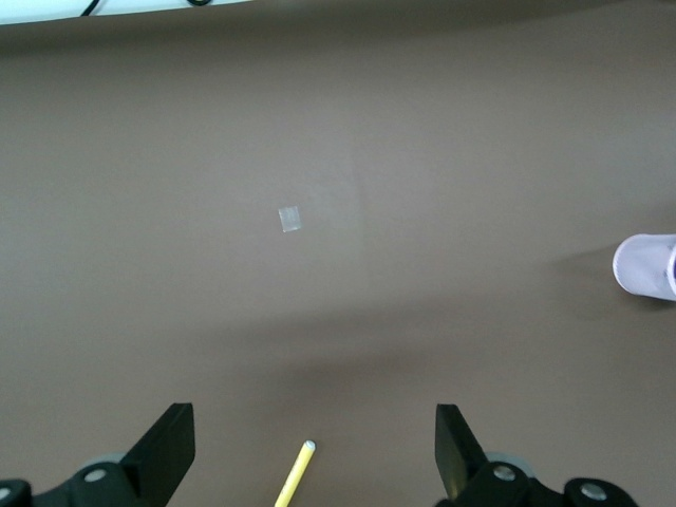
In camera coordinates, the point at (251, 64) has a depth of 521 millimetres.
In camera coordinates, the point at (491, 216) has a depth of 537 millimetres.
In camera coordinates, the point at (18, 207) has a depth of 521 millimetres.
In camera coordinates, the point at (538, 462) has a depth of 551 millimetres.
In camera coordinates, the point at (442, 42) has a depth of 525 millimetres.
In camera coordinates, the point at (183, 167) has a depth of 524 millimetres.
